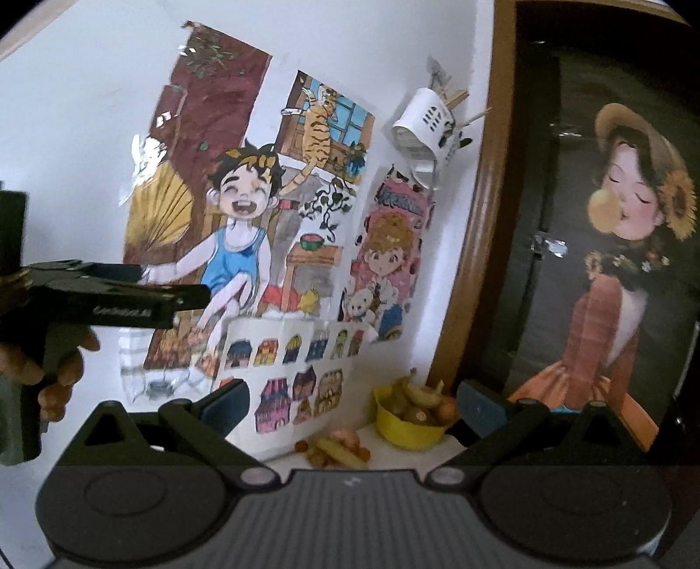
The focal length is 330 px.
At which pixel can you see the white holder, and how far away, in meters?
(422,125), 0.537 meters

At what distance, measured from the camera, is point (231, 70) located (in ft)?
1.070

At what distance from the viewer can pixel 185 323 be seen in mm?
399

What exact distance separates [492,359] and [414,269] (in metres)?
0.438

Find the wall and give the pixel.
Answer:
(79, 131)

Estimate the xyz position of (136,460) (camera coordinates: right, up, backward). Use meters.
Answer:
(-0.045, -0.033, -0.051)

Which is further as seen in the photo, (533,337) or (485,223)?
(533,337)

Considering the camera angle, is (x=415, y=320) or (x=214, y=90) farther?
(x=415, y=320)

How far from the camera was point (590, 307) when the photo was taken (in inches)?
30.97

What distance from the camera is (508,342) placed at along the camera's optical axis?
0.938 metres

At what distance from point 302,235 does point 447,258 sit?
472 millimetres

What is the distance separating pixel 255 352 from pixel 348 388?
28.5cm

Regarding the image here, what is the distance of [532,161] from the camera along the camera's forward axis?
0.860 m

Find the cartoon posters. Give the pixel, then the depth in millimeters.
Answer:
[236, 228], 416 millimeters

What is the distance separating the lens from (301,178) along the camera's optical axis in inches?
18.48

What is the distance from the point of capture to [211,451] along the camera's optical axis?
60mm

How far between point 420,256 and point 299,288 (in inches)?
14.79

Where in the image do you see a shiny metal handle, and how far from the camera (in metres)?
[550,244], 0.853 metres

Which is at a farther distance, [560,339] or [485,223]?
[560,339]

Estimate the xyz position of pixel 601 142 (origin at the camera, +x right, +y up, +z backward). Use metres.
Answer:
(0.802, 0.523, -0.715)

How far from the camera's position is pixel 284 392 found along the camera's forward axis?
1.864ft

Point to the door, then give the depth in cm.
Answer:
(547, 307), 86.7 cm

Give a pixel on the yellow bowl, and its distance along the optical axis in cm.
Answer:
(407, 431), 68.8 cm
